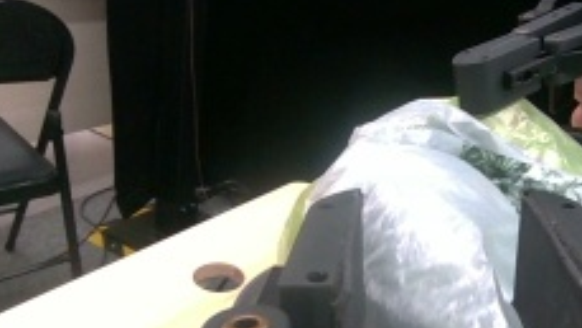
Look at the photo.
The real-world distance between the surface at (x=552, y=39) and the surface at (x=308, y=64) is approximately 1.2 metres.
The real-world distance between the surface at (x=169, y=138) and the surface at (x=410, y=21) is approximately 0.7 metres.
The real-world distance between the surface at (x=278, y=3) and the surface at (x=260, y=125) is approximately 0.3 metres.
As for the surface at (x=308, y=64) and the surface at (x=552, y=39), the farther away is the surface at (x=308, y=64).
